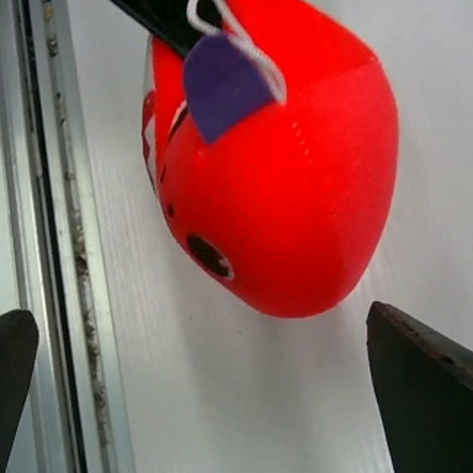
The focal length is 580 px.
### Find the true width of the purple tag at <230, 85>. [inches] Roughly is fine.
1 inch

